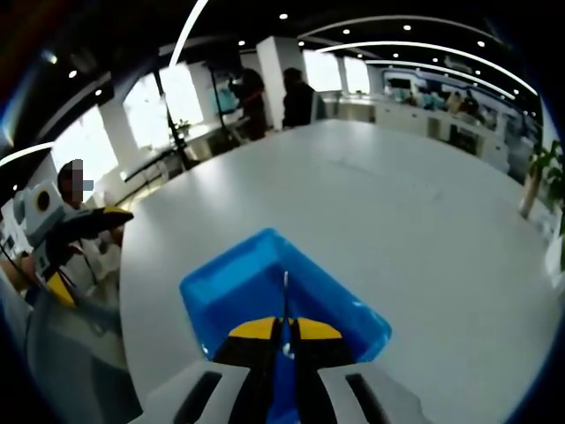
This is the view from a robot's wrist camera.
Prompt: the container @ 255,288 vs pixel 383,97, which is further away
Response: Looks like pixel 383,97.

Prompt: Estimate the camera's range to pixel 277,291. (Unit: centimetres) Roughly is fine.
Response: Estimated at 21 centimetres.

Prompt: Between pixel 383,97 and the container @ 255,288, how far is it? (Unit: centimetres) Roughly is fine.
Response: I get 569 centimetres.

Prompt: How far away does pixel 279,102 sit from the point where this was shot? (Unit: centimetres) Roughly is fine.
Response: 323 centimetres.

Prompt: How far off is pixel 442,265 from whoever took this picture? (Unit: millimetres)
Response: About 182 millimetres.

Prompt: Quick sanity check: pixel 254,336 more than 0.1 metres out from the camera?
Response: no

